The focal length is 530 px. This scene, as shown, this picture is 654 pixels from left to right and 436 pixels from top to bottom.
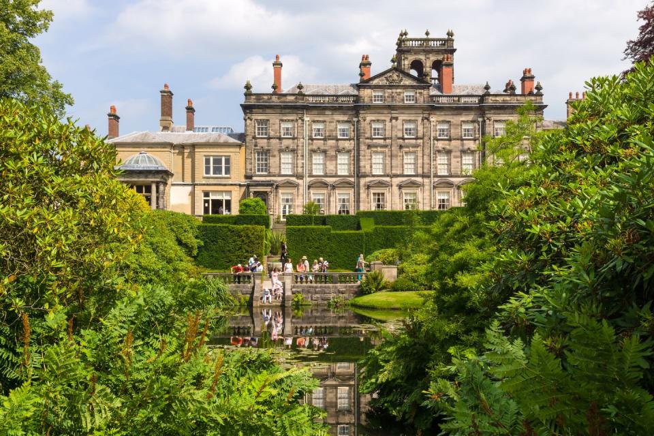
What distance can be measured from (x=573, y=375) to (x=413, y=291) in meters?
24.0

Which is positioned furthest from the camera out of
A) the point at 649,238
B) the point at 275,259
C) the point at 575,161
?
the point at 275,259

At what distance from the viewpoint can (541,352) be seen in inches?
95.0

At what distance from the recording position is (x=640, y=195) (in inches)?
128

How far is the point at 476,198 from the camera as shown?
30.7 feet

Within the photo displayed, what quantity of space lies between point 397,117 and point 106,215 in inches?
1602

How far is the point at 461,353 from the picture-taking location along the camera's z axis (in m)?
7.55

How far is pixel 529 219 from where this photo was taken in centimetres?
535

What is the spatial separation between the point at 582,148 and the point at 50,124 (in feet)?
21.5

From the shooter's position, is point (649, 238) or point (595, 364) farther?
point (649, 238)

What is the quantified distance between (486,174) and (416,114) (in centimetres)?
3764

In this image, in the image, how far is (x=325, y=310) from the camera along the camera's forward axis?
83.5 feet

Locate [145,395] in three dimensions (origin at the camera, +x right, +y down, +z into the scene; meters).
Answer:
(-1.33, 1.30, 3.87)

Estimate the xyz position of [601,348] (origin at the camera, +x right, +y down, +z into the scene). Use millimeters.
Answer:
(1272, 604, 2445)

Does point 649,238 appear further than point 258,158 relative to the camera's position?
No

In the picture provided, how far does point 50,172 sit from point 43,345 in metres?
2.35

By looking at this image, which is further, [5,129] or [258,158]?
[258,158]

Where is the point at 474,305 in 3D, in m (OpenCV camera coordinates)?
(2.22, 1.32, 7.95)

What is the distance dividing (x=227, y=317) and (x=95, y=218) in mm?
15113

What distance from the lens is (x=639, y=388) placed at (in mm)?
2369

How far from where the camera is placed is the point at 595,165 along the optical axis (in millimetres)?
5621

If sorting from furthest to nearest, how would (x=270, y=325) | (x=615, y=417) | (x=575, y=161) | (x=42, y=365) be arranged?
(x=270, y=325) → (x=575, y=161) → (x=42, y=365) → (x=615, y=417)

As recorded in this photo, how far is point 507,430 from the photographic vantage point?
2598 millimetres
